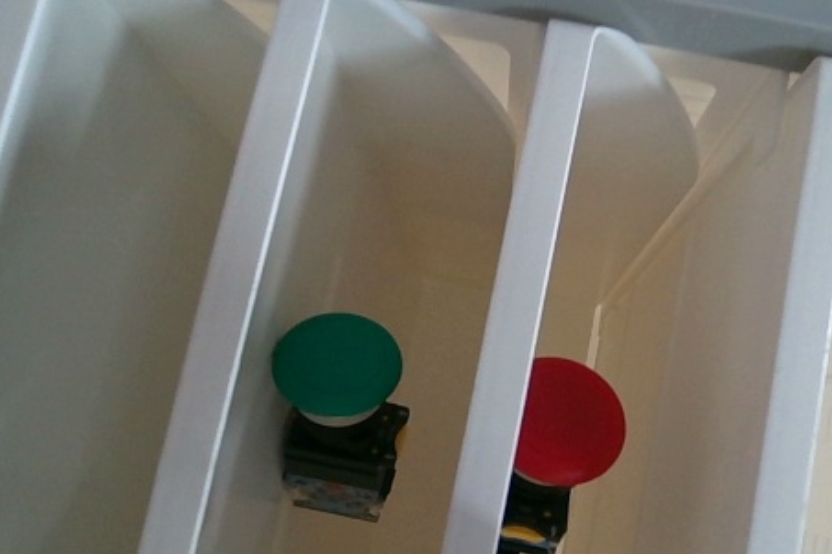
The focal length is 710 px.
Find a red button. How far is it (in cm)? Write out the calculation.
Position in the image: (568, 421)
Edge pixels: (563, 485), (585, 366)
Size in the image = √((585 - 563)² + (485 - 366)²) = 121 px
Physical size ≈ 3.3 cm
Depth = focal length × physical size / size in the image = 710 × 3.3 / 121 = 19.4 cm
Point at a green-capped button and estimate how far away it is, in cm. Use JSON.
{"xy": [337, 369], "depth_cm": 21.0}
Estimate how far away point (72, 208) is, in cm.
19.5
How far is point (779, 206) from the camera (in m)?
0.175
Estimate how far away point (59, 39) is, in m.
0.177
